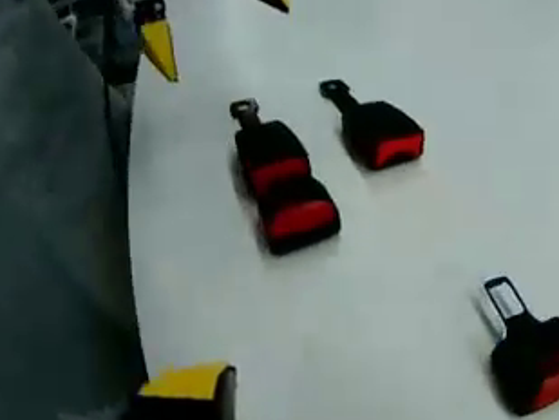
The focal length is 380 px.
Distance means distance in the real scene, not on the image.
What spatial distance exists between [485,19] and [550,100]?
320mm

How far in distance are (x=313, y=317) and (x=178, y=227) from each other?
0.13 m

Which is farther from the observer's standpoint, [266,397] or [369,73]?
[369,73]

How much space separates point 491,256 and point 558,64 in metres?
0.44

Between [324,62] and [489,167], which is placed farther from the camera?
[324,62]

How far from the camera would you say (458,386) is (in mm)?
181

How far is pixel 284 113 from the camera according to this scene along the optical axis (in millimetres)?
386

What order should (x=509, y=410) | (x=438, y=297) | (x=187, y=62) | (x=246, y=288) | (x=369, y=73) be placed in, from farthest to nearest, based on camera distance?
(x=187, y=62), (x=369, y=73), (x=246, y=288), (x=438, y=297), (x=509, y=410)

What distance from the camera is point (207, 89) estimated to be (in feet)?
1.46

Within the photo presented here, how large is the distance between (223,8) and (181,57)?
9.56 inches

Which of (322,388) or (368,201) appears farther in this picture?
(368,201)

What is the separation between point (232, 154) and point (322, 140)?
0.277 feet

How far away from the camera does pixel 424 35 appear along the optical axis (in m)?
0.52

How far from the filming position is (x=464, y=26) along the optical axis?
556 mm

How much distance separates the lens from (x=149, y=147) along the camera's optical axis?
375 mm

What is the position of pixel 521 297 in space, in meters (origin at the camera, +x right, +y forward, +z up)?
(0.156, 0.210, -0.060)

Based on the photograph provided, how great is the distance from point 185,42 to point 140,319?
47.5 cm

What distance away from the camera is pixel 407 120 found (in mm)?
307

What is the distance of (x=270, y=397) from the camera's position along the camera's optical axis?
7.74 inches

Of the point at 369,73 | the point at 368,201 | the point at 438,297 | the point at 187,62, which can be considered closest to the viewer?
the point at 438,297

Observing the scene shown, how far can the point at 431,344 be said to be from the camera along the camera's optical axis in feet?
0.66

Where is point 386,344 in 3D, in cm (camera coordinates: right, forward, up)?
(5.9, 20.8, -7.9)

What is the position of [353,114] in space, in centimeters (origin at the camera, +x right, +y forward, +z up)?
(6.4, 33.0, 8.5)
